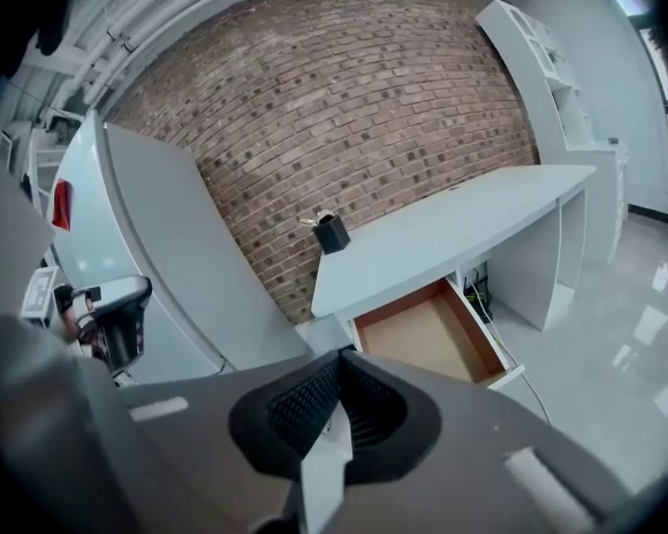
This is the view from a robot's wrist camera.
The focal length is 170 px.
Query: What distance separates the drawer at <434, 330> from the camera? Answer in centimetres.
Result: About 43.9 cm
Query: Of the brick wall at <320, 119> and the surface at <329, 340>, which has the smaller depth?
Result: The brick wall at <320, 119>
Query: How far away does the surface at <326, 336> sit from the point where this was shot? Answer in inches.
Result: About 41.8 in
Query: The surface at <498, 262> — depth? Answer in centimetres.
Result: About 75.8 cm
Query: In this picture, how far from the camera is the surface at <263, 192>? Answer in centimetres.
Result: About 80.0 cm
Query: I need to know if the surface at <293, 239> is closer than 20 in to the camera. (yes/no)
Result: No
